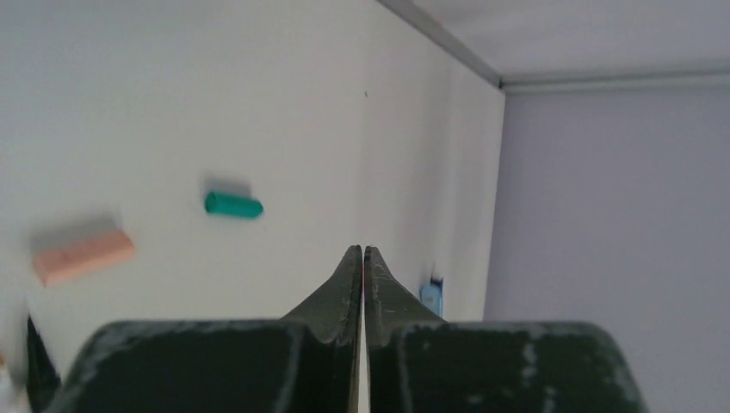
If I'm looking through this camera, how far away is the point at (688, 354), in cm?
60.1

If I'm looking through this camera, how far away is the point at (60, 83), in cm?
13.4

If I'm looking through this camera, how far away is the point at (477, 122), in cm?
53.8

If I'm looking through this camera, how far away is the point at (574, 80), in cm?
62.3

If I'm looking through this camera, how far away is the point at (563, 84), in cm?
63.6

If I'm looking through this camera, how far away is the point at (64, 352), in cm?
14.6

